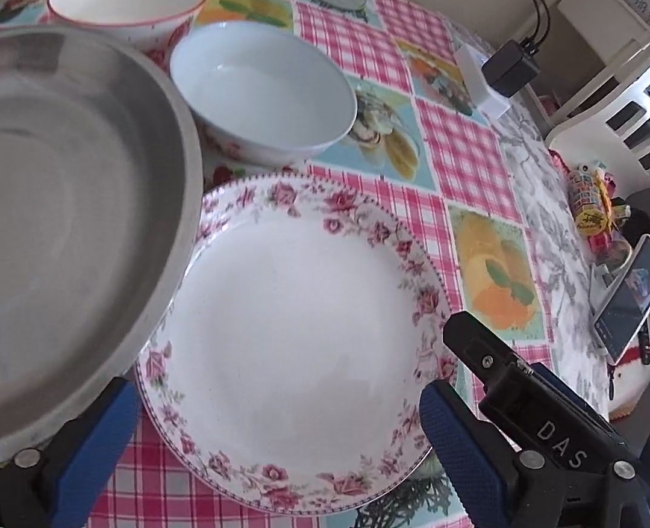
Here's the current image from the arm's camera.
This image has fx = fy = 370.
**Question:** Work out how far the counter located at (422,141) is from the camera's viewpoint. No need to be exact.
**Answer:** 32 centimetres

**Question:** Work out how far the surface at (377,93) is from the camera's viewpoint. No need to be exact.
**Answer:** 32 centimetres

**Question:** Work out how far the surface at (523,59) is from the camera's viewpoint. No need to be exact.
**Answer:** 34 centimetres

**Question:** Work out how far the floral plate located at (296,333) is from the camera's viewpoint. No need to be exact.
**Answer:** 20 centimetres

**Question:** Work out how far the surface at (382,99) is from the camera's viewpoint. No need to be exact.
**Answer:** 32 centimetres

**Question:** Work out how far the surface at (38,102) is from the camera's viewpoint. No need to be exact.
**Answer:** 15 centimetres

